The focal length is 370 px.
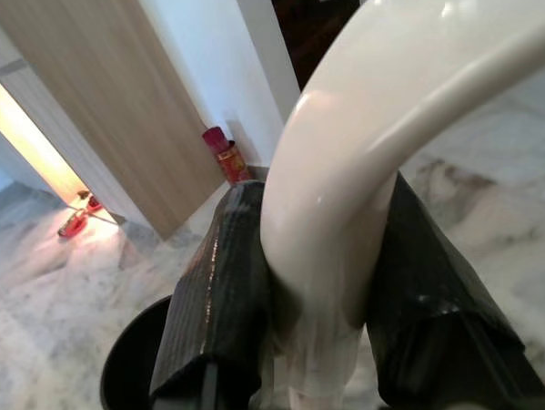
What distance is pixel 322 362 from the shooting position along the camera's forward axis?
0.08 m

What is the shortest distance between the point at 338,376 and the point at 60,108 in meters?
1.25

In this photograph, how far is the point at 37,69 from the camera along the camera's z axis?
3.367ft

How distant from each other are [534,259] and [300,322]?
1.02 meters

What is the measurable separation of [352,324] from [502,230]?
1.03m

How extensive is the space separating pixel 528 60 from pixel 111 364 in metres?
0.86

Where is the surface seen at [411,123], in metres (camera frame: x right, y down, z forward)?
(0.027, -0.016, 0.072)

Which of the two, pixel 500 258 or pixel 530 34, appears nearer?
pixel 530 34

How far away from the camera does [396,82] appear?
0.07m

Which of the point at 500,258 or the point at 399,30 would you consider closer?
the point at 399,30

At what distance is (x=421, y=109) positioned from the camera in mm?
69

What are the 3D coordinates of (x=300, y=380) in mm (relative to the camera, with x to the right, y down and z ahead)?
(7, 41, 87)

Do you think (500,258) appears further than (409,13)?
Yes

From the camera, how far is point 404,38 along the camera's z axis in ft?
0.24

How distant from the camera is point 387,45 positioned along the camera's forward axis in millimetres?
76

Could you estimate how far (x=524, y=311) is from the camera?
835mm

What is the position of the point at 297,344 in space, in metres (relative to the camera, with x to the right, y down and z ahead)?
(0.005, 0.029, 0.077)

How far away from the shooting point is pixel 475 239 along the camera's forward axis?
3.098 feet

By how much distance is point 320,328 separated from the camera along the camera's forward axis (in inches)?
2.89

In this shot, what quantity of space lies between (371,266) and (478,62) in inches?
1.51

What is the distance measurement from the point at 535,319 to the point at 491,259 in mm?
152
